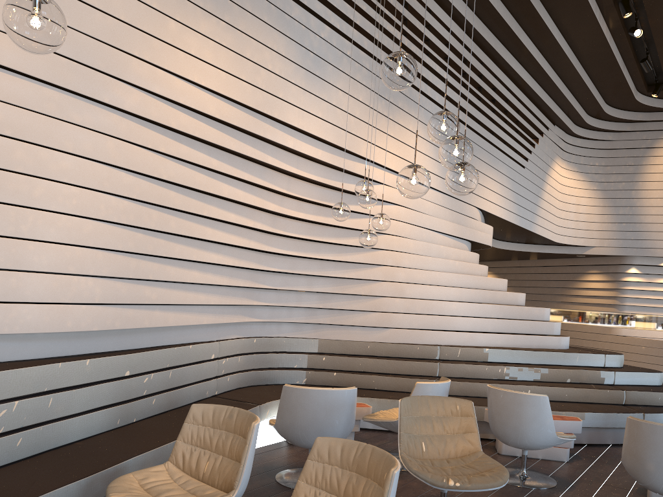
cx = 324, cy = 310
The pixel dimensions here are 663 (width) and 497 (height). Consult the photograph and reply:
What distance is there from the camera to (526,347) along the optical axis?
23.7 feet

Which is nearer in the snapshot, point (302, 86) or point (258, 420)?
point (258, 420)

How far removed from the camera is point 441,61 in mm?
7334

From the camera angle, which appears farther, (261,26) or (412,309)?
(412,309)

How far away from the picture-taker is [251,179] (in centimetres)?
490

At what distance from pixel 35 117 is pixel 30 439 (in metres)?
1.82

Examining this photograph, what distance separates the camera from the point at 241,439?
3.04m

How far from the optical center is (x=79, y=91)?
3.41 m

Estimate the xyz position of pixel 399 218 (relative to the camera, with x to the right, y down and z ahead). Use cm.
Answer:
(88, -108, 672)

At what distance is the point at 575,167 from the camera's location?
1261cm

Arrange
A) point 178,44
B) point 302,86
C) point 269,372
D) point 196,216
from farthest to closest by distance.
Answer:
point 269,372 → point 302,86 → point 196,216 → point 178,44

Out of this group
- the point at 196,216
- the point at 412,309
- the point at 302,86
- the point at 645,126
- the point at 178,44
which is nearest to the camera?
the point at 178,44

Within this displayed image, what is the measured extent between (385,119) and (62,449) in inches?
183

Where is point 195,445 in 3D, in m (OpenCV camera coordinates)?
(-0.72, 0.75, 3.17)

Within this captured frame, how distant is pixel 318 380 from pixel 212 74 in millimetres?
3486

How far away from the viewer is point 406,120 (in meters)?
6.67

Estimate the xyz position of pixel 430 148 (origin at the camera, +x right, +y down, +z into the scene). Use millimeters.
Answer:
(1340, -2045, 7214)

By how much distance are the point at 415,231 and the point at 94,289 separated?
4.33m

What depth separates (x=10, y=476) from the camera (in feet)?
9.69

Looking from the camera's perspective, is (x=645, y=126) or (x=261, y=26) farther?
(x=645, y=126)

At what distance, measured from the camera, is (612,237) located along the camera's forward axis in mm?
12619

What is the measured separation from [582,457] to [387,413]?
80.0 inches

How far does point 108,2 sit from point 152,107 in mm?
654
